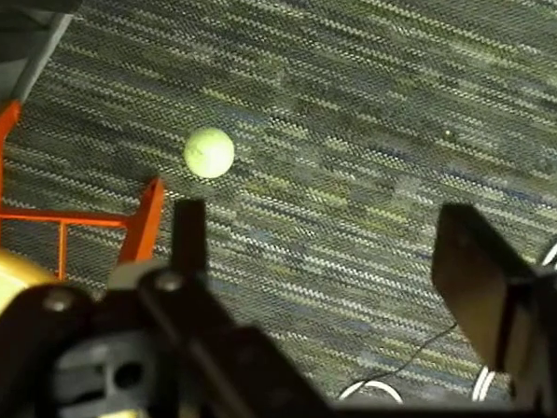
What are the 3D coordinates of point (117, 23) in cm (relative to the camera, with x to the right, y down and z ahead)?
(-26.7, -30.7, 109.7)

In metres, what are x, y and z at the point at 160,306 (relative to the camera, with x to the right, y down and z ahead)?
(-0.020, 0.016, 0.114)

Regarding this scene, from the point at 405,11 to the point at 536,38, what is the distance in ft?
0.751

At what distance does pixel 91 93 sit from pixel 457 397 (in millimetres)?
877

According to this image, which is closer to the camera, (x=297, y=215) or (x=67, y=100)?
(x=67, y=100)

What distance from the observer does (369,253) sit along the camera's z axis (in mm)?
1276

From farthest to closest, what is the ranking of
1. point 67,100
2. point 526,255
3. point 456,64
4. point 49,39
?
point 526,255, point 456,64, point 67,100, point 49,39

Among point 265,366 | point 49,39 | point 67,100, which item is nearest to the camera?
point 265,366

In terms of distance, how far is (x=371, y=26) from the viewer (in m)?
1.159

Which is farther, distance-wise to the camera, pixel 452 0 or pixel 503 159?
pixel 503 159

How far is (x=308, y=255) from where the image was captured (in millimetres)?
1262

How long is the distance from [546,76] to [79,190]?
829 mm

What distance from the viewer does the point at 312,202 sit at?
1235 mm

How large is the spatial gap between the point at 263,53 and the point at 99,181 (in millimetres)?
361

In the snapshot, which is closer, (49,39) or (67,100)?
(49,39)

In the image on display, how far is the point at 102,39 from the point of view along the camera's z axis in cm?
110.2

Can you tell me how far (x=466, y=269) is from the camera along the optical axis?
0.519 ft

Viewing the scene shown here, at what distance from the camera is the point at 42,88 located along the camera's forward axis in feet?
3.641

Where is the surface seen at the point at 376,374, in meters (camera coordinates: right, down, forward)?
(0.181, 0.311, 1.338)

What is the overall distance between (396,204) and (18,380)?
46.82 inches

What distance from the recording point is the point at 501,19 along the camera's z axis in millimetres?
1183

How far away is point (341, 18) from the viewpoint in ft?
3.767

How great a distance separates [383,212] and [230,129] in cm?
31.5
